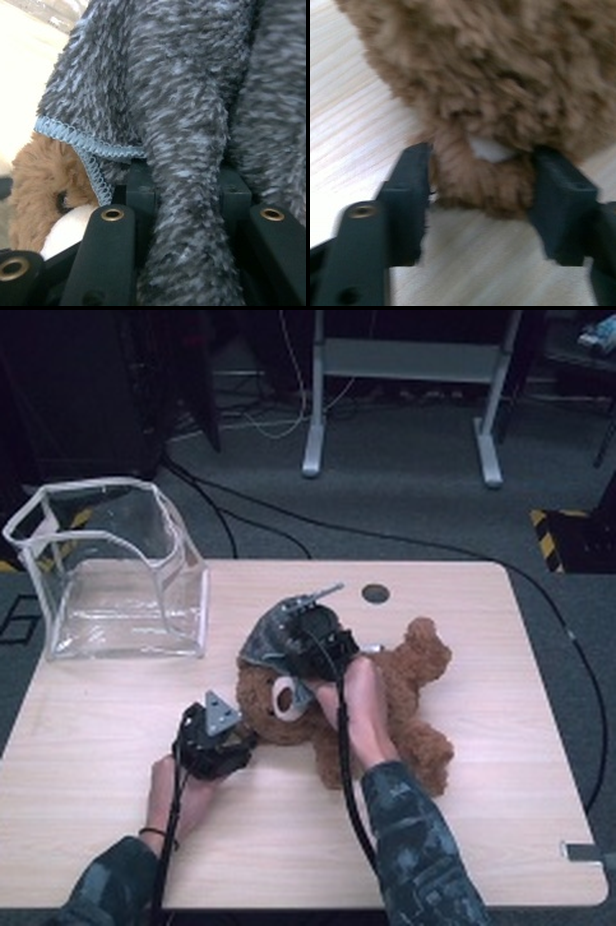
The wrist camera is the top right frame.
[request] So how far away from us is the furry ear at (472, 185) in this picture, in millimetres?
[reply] The camera is 91 millimetres from the furry ear at (472, 185).
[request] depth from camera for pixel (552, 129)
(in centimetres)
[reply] Maybe 7.5 centimetres.
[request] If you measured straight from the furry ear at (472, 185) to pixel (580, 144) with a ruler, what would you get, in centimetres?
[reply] Best guess: 3.5 centimetres.
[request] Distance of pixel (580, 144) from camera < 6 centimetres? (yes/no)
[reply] No.
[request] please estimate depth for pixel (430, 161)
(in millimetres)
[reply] The depth is 89 millimetres.
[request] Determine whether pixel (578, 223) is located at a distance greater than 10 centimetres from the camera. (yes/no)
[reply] No.
